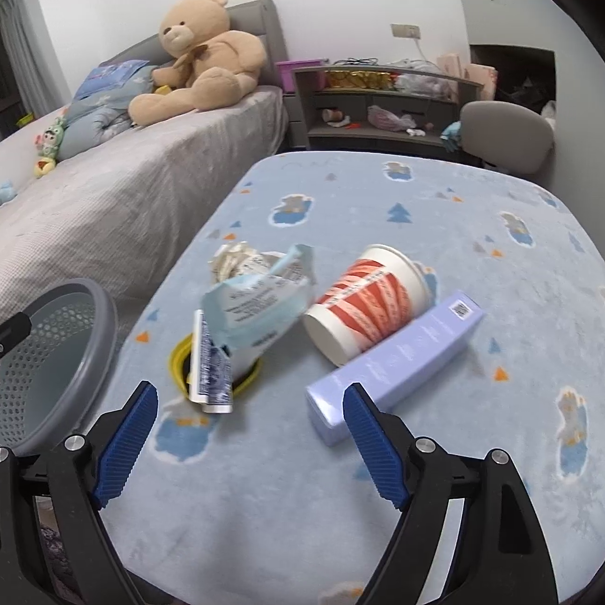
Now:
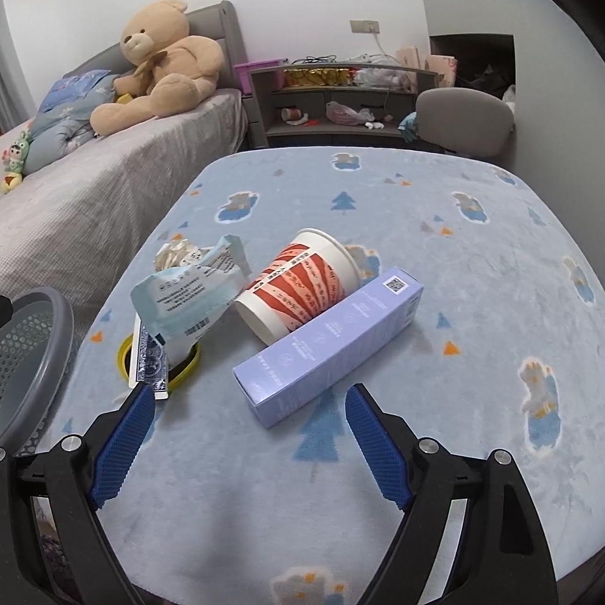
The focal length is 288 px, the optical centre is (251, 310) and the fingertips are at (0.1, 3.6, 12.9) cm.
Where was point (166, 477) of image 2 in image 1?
[219, 492]
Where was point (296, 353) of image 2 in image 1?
[370, 375]
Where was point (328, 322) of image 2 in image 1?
[400, 344]
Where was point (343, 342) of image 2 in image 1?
[414, 366]
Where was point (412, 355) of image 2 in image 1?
[467, 379]
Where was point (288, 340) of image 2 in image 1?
[362, 361]
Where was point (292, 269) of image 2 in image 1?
[368, 288]
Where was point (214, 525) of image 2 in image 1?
[266, 542]
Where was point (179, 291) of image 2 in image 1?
[250, 301]
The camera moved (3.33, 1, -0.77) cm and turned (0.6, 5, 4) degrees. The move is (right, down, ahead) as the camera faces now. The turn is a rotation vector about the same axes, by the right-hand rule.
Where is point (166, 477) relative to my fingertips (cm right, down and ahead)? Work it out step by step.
In image 1: (219, 492)
Lens distortion: too large to triangulate
Estimated depth ≈ 17.6 cm
Right of the camera ≈ -6.2 cm
Down from the camera ≈ 12.1 cm
From the fingertips = (right, down, depth) − fingertips = (-6.2, 12.1, 17.6) − (0.1, 3.6, 12.9) = (-6.3, 8.5, 4.7) cm
If I closed now, would that point be between the fingertips? no
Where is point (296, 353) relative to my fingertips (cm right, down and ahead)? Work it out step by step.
In image 1: (370, 375)
Lens distortion: too large to triangulate
Estimated depth ≈ 17.6 cm
Right of the camera = (x − centre x) × depth ÷ focal length = (296 − 251) × 17.6 ÷ 288 = 2.8 cm
Down from the camera = (y − centre y) × depth ÷ focal length = (353 − 310) × 17.6 ÷ 288 = 2.6 cm
From the fingertips = (right, down, depth) − fingertips = (2.8, 2.6, 17.6) − (0.1, 3.6, 12.9) = (2.7, -1.0, 4.7) cm
If I closed now, would that point be between the fingertips? no
